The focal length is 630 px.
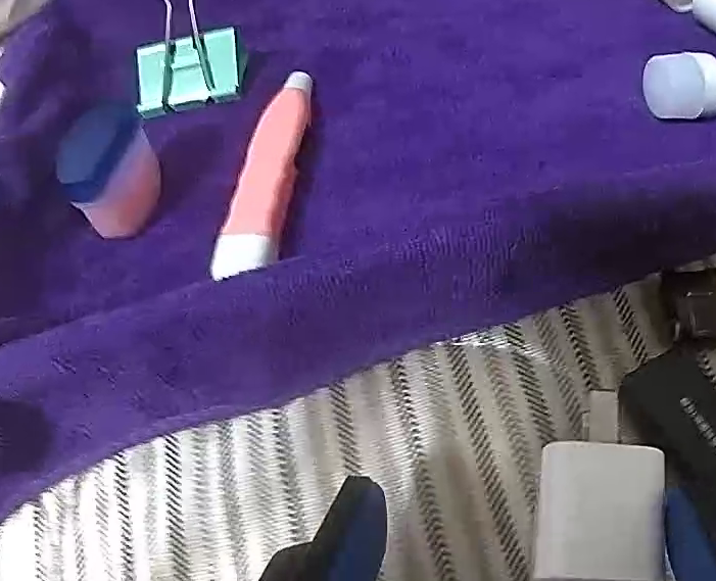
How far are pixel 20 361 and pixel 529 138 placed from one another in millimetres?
162

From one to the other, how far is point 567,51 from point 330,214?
0.372 ft

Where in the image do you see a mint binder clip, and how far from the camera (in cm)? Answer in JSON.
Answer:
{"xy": [190, 66], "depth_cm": 22.3}

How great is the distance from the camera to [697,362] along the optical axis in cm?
13.7

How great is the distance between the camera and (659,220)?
0.14 metres

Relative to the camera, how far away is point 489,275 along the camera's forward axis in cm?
14.3

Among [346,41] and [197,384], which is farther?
[346,41]

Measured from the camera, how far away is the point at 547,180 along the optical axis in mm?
182

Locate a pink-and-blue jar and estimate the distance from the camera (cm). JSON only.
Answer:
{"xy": [109, 174], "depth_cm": 17.4}

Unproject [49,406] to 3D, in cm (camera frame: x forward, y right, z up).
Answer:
(14.4, -8.0, -2.7)

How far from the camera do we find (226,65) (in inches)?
8.76

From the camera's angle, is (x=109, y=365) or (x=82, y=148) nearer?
(x=109, y=365)

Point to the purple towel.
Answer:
[451, 194]

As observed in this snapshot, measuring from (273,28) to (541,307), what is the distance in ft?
0.57

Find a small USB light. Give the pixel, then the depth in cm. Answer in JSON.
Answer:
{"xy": [686, 87], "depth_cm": 17.5}

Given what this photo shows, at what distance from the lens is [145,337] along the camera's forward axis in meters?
0.14

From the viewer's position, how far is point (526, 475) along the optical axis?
13.9 centimetres

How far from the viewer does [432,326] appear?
0.503ft

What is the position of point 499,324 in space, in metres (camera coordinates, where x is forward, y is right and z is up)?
(0.160, 0.037, -0.009)

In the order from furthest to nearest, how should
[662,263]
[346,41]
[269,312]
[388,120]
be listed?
[346,41], [388,120], [662,263], [269,312]

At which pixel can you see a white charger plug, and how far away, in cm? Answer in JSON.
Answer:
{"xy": [600, 521], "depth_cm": 10.6}

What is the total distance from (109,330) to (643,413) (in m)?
0.12
